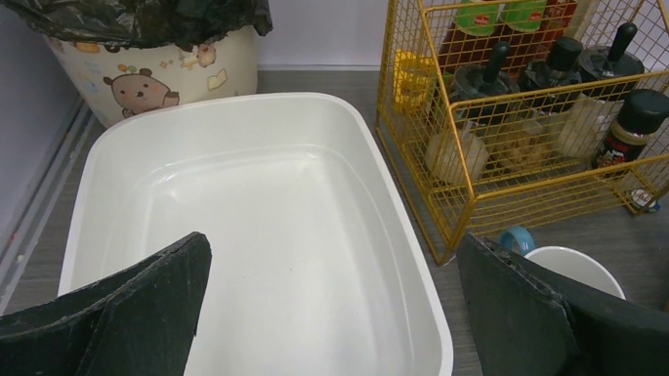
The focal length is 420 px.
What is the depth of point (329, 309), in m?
0.393
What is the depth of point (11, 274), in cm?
41.4
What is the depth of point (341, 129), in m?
0.469
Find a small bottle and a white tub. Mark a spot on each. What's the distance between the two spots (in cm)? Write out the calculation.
Small bottle: pixel (646, 111), depth ≈ 38.1 cm
White tub: pixel (255, 170), depth ≈ 49.4 cm
Offset across the image ≈ 38.3 cm
Depth offset = 49.4 - 38.1 = 11.3 cm
Straight-line distance = √(offset across the image² + depth offset²) = √(38.3² + 11.3²) = 39.9 cm
